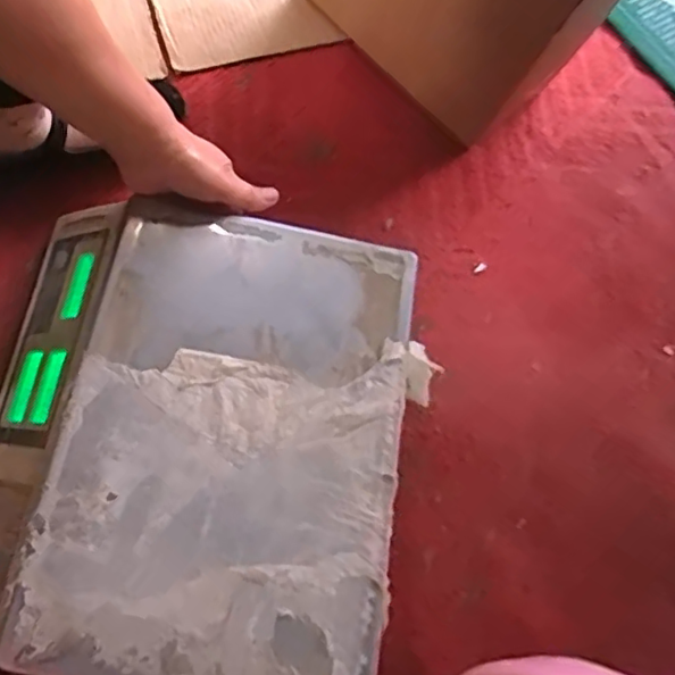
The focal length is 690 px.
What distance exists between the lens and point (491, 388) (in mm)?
647

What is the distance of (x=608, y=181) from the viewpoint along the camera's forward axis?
74.3cm

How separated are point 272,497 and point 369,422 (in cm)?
8.7

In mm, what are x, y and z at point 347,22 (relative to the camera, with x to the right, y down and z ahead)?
(9, -337, 714)

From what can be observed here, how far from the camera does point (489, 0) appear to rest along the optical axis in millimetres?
595

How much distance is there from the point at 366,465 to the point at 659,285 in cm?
38.7

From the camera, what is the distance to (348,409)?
504 mm

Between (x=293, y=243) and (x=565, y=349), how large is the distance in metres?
0.281

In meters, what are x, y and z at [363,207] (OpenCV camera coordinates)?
(0.022, -0.128, 0.672)

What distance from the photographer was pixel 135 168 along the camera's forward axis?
465mm

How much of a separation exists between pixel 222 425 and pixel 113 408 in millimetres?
77

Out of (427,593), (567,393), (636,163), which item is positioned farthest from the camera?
(636,163)

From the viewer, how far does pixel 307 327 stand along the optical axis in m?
0.513

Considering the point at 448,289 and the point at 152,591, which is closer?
the point at 152,591

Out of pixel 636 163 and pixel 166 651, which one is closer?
pixel 166 651

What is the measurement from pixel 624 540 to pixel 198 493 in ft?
1.208

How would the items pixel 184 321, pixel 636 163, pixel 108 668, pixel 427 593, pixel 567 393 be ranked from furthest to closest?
1. pixel 636 163
2. pixel 567 393
3. pixel 427 593
4. pixel 184 321
5. pixel 108 668

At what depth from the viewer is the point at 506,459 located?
2.081 feet

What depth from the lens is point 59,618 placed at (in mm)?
420

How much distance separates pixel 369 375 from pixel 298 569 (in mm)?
140

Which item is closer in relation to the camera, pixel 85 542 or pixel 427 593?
pixel 85 542

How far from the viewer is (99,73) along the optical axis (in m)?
0.391

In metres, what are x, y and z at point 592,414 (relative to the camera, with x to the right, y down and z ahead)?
(0.213, 0.062, 0.662)
